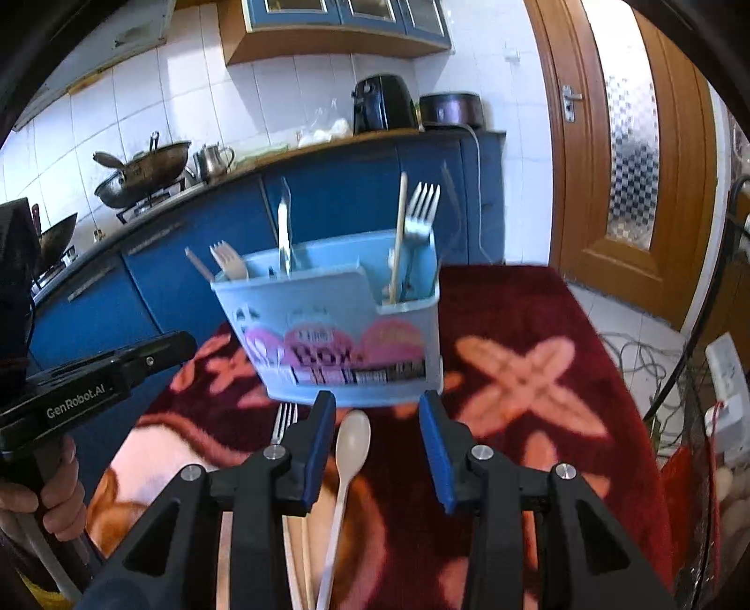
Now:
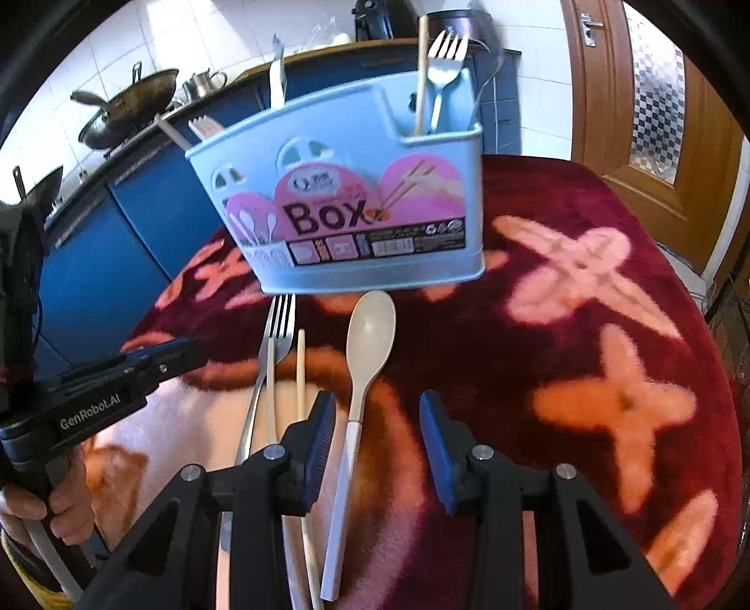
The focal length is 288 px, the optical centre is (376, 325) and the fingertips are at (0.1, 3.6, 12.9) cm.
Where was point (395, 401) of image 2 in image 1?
[368, 491]
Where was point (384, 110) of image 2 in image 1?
[365, 290]
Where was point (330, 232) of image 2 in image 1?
[325, 365]
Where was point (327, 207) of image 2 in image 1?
[323, 349]
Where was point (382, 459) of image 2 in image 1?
[359, 527]
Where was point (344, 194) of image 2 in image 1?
[335, 344]
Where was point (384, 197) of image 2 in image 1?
[365, 347]
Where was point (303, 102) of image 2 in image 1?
[308, 278]
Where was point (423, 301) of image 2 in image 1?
[392, 419]
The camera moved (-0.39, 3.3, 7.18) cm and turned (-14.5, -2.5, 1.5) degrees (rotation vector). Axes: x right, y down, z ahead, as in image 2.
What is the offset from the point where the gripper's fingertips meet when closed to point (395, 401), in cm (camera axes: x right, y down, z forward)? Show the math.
Match in image 1: (368, 491)
Lens distortion: too large to triangulate
Depth ≈ 14.2 cm
Right of the camera = (x - centre x) × depth / focal length = (395 - 376) × 14.2 / 288 = 0.9 cm
Down from the camera = (y - centre y) × depth / focal length = (401 - 325) × 14.2 / 288 = 3.7 cm
Offset = (right, down, depth) - fingertips = (0.9, 3.7, 14.2) - (0.1, 3.6, 12.9) = (0.8, 0.1, 1.3) cm
Between the fingers? maybe
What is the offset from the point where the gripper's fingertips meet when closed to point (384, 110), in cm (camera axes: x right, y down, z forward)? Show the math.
Match in image 1: (365, 290)
Lens distortion: too large to triangulate
Depth ≈ 11.3 cm
Right of the camera ≈ 0.4 cm
Down from the camera ≈ -10.7 cm
Offset = (right, down, depth) - fingertips = (0.4, -10.7, 11.3) - (0.1, 3.6, 12.9) = (0.3, -14.3, -1.6) cm
Between the fingers? no
